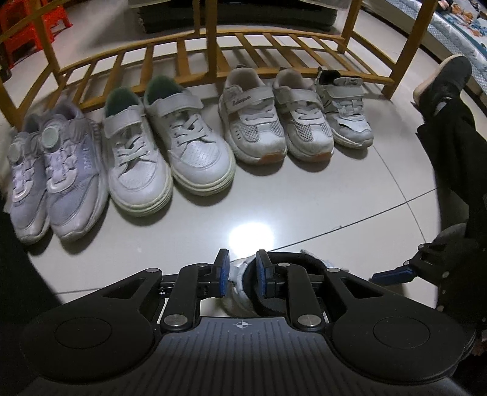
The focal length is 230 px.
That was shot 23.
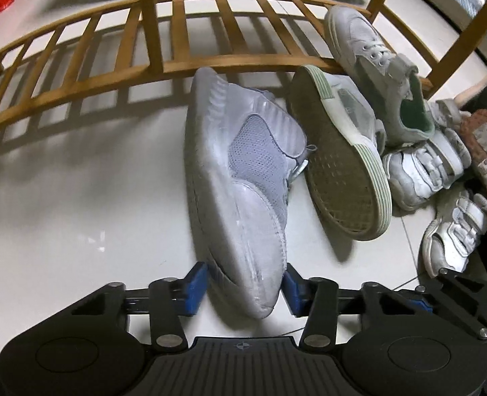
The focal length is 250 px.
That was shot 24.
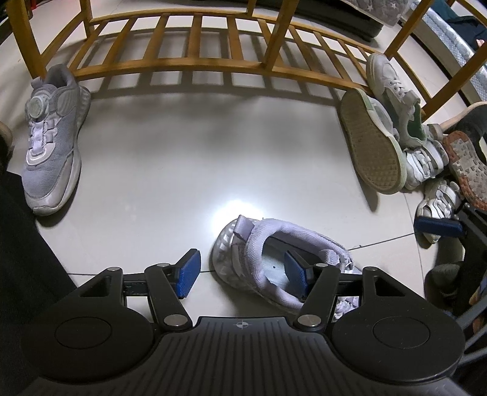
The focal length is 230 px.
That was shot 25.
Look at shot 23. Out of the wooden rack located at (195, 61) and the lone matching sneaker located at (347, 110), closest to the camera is the lone matching sneaker.
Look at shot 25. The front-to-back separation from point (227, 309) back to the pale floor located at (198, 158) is 0.056 metres.
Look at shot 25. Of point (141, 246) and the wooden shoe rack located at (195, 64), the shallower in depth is point (141, 246).
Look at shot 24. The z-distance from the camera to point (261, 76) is 0.305 metres.
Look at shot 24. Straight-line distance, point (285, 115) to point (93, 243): 0.206 metres.
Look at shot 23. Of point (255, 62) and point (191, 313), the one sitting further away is point (255, 62).
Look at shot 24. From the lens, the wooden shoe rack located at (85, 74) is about 0.280 metres away.
